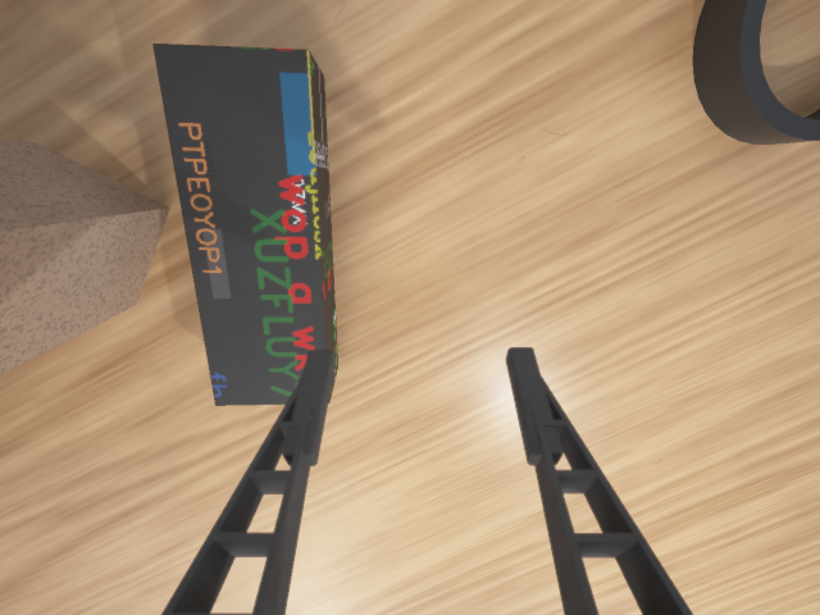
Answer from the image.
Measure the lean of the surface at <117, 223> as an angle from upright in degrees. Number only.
0

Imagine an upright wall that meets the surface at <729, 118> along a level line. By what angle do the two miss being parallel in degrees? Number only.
0

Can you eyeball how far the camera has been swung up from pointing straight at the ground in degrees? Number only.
19

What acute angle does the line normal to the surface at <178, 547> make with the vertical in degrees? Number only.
0

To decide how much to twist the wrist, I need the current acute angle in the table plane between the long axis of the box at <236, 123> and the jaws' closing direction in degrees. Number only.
88

